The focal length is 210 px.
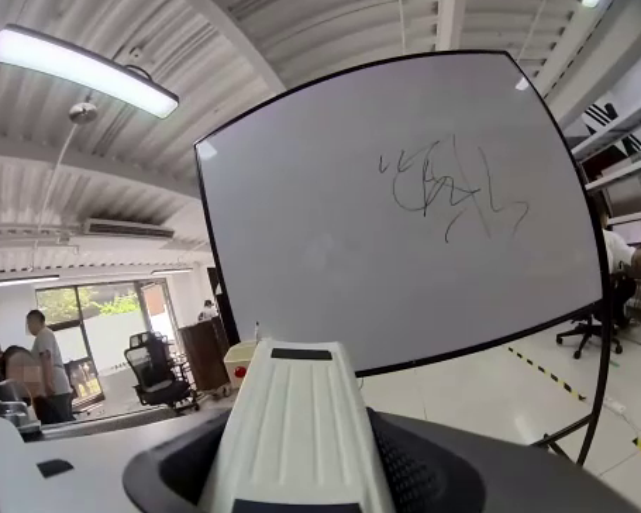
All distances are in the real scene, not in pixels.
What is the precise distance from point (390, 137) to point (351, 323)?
51.1cm

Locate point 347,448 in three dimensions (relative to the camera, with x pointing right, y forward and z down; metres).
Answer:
(0.012, 0.060, 0.071)

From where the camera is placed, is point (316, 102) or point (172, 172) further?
point (172, 172)

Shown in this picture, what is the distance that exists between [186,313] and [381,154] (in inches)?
207.08

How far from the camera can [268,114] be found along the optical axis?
64.6 cm

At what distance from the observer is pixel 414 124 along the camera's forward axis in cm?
54.5

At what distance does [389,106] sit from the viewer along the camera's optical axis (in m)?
0.565

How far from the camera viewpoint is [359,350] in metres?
0.516

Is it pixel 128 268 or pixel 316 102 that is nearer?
pixel 316 102

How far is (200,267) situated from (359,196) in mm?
5034

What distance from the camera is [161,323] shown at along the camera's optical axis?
3833 millimetres

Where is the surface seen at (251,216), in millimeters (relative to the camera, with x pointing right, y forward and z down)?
(-203, 620, -124)

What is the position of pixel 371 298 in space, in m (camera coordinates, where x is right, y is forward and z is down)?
(0.129, 0.525, 0.102)

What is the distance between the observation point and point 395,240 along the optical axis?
1.731 ft

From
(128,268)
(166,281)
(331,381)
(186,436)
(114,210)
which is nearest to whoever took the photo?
(186,436)

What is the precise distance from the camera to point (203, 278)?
452.6 cm

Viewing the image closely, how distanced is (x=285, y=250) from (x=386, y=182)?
0.322 m

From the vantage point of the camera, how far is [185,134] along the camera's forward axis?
75.61 inches

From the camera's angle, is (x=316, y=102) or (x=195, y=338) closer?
(x=316, y=102)

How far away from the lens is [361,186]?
559 millimetres

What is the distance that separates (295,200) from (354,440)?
58.3cm

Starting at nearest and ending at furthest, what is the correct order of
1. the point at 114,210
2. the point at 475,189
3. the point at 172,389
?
the point at 475,189
the point at 172,389
the point at 114,210

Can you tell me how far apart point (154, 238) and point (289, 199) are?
3585mm
